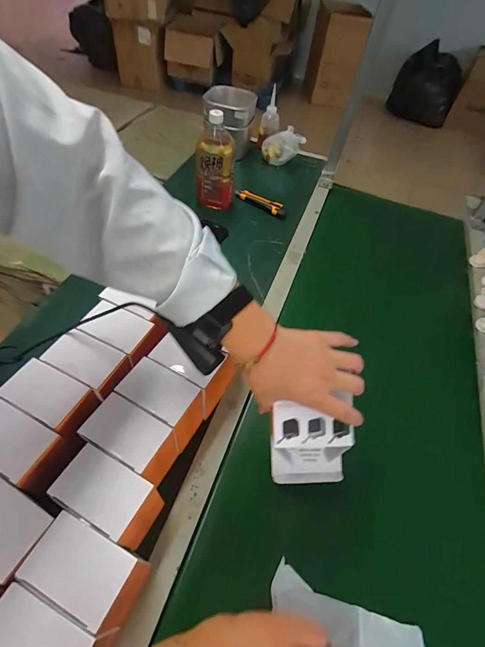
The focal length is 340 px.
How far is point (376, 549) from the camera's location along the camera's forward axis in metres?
0.509

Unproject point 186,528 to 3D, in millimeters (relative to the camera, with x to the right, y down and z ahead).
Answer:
(-75, 273, 451)

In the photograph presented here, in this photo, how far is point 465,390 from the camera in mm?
930

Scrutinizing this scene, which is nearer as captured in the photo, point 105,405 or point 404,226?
point 105,405

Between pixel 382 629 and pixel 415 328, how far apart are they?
0.781 meters

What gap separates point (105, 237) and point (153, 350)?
0.680 feet

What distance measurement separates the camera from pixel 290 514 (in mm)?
539

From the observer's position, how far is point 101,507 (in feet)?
1.195

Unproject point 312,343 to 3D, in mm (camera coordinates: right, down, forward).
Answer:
(79, 23, 379)

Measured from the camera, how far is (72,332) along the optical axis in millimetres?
492

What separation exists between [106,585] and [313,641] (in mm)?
204

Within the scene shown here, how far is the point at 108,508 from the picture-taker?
36.4 cm

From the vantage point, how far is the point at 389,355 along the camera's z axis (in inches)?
41.29

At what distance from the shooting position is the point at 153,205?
1.009 feet

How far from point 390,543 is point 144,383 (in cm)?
43.7

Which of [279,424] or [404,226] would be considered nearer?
[279,424]

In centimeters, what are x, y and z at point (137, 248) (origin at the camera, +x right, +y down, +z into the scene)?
(-9.7, -6.9, 31.2)

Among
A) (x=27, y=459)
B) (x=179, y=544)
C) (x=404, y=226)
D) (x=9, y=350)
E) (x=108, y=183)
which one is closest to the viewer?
(x=108, y=183)

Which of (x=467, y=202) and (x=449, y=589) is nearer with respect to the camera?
(x=449, y=589)

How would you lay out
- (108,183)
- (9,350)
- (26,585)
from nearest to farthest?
(108,183) < (26,585) < (9,350)

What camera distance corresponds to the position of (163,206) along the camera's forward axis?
0.315 m

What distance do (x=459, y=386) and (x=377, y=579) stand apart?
638 millimetres

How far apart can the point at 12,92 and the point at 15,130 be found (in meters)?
0.023
